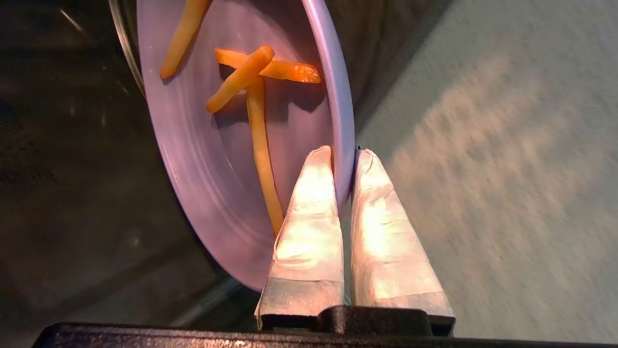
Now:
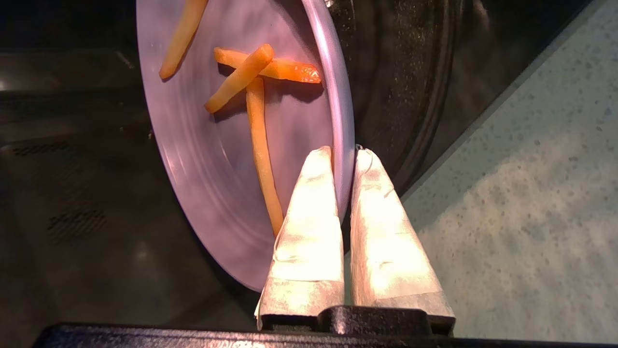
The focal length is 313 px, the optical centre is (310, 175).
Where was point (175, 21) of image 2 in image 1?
moved
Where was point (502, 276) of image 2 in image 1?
[451, 199]
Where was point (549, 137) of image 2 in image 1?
[482, 55]
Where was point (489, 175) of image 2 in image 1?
[434, 101]
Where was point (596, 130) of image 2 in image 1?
[519, 43]
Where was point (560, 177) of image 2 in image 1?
[493, 92]
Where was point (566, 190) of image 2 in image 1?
[499, 104]
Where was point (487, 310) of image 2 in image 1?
[440, 237]
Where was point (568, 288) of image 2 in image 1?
[507, 200]
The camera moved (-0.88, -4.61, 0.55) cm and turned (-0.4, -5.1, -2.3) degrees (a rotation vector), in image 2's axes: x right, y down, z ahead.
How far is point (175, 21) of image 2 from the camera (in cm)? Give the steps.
Same point in image 1: it moved, so can't triangulate
Depth ≈ 19.9 cm
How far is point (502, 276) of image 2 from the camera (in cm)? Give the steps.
Same point in image 1: (451, 199)
Lens distortion: small
With the camera's turn undone = (451, 199) rotated by (0.4, 5.1, 2.3) degrees = (485, 204)
Disparity in y = 204 - 276 = -72 px
Pixels from centre = 204 - 175 = 29 px
Depth = (focal length * move down - pixels from centre * move ahead) / disparity = (313 * (-4.61) - 29 * 0.55) / (-72) = (-1442.93 - 15.95) / (-72) = -1458.88 / (-72) = 20.3 cm
